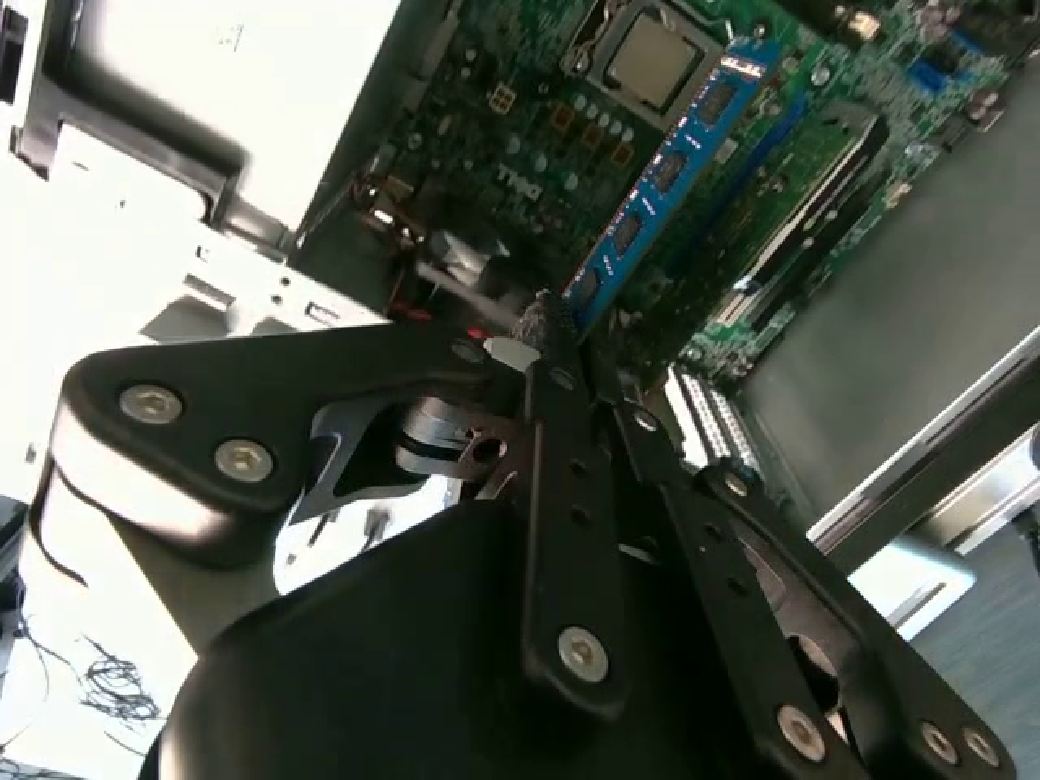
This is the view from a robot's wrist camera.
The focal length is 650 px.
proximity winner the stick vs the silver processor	stick
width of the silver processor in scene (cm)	3.5
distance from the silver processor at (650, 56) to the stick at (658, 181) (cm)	19.1
